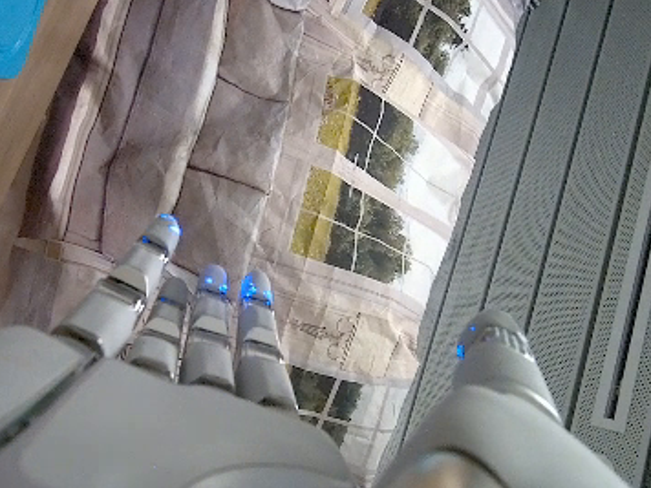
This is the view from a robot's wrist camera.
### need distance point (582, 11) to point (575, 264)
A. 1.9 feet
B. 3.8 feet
B. 3.8 feet

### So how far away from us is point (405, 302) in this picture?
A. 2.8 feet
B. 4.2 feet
A. 2.8 feet

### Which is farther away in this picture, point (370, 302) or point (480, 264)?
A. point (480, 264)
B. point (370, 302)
A. point (480, 264)

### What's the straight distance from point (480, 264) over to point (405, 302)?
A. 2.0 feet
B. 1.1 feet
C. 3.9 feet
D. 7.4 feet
C. 3.9 feet

